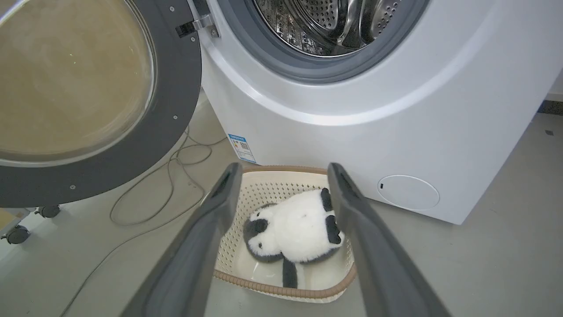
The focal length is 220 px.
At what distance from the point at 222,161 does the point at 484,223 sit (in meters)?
0.76

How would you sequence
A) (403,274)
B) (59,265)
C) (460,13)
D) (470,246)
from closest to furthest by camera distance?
(403,274) < (460,13) < (470,246) < (59,265)

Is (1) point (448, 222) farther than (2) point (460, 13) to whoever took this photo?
Yes

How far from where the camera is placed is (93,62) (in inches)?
12.86

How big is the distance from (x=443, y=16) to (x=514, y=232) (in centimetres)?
47.7

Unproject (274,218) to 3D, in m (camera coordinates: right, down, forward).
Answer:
(-0.013, 0.129, 0.447)

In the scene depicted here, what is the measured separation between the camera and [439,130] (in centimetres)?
32.1

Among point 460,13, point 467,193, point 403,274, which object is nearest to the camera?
point 403,274

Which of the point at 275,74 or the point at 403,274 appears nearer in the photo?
the point at 403,274

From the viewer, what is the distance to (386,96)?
0.34m

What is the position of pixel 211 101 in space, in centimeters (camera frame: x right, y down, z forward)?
(-18.5, -14.6, 57.7)

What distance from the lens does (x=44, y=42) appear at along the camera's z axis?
0.914 ft

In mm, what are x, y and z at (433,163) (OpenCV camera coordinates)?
(263, 13, 365)

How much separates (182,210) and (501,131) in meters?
0.75

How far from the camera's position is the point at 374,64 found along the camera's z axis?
32.4 cm

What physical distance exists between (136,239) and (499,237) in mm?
909

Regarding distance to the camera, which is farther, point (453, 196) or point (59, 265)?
point (59, 265)

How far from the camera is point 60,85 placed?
312 millimetres

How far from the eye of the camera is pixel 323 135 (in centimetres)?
45.1

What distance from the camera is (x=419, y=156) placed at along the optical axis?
0.37 meters

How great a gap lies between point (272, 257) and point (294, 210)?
110 millimetres

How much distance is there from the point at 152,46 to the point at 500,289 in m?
0.76

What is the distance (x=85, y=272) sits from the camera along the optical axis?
0.58m
